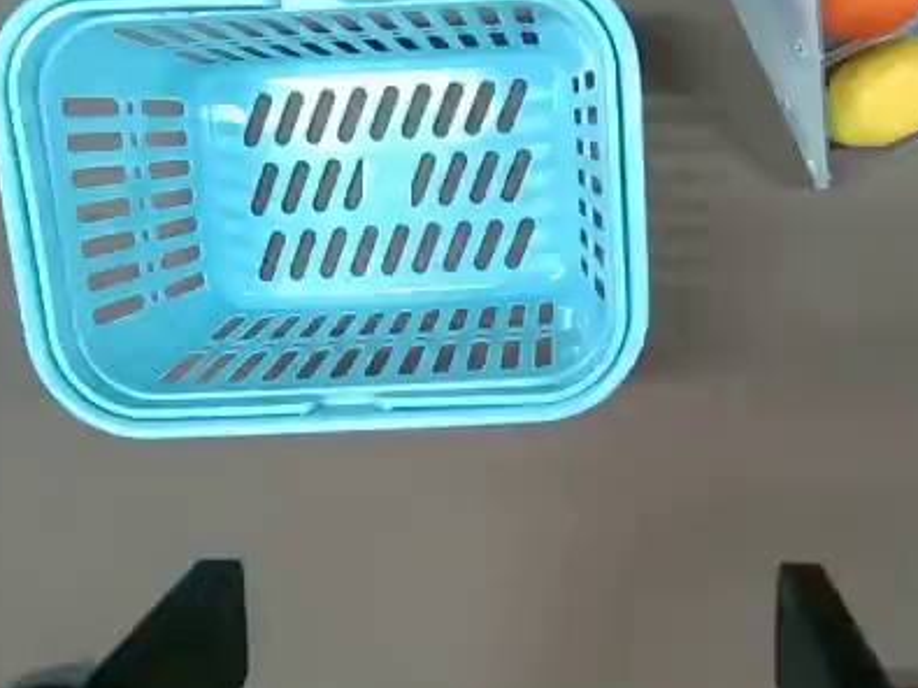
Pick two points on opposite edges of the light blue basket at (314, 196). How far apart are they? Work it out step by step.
Real size ≈ 31.8 cm
Edges: (5, 212), (641, 183)
Size in the image = √((641 - 5)² + (212 - 183)²) = 637 px
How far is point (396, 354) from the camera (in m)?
0.534
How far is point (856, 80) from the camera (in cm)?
56.2
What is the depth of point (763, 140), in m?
0.618
